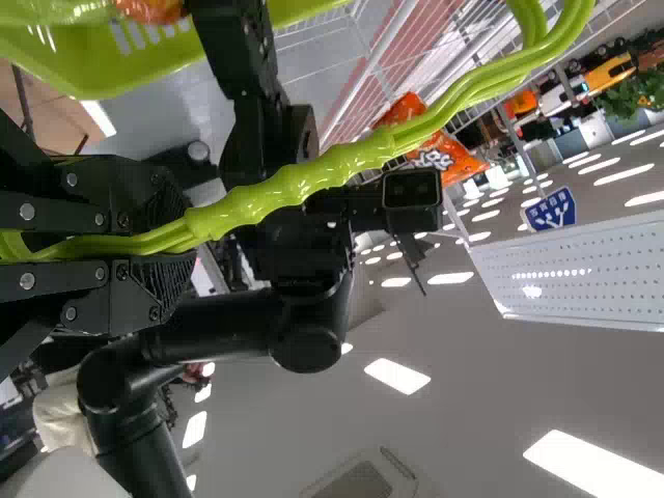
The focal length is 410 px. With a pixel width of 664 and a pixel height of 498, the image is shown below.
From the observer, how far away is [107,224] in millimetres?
146

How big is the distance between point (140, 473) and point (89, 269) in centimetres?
41.6

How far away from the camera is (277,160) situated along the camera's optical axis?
0.257 metres

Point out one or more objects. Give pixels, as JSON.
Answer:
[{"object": "orange snack bag", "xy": [441, 157]}]

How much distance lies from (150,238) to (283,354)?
255 millimetres

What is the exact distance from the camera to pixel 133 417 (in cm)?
44.3

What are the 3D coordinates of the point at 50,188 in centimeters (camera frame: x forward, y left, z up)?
(12.9, 9.0, 1.8)

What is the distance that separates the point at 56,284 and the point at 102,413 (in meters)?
0.389

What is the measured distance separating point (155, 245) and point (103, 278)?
0.080 ft

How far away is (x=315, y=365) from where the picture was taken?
393mm

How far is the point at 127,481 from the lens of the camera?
0.440 metres

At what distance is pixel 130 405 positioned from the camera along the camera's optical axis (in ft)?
1.439

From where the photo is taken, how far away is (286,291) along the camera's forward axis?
0.377 metres

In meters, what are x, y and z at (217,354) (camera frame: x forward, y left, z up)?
(0.412, 0.115, -0.111)

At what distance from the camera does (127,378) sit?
0.433m
